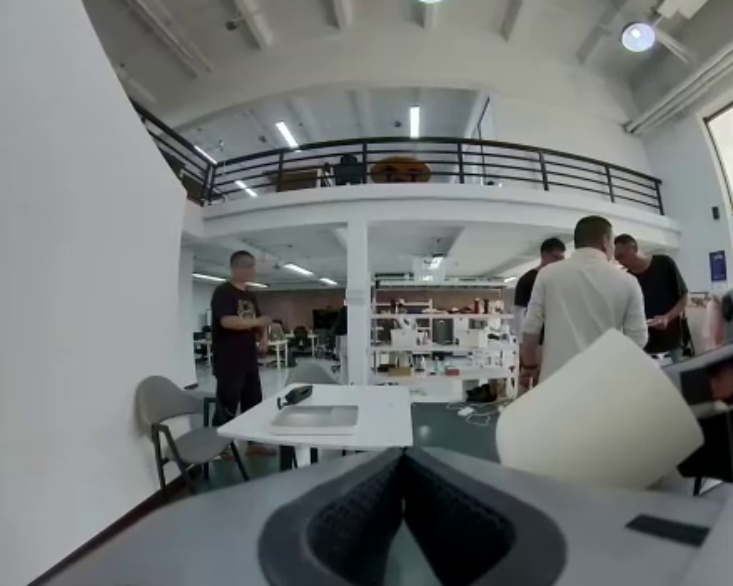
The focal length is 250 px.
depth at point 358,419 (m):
0.88
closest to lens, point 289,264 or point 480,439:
point 480,439
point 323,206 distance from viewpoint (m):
3.37
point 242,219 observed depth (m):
3.62
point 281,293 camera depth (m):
7.13
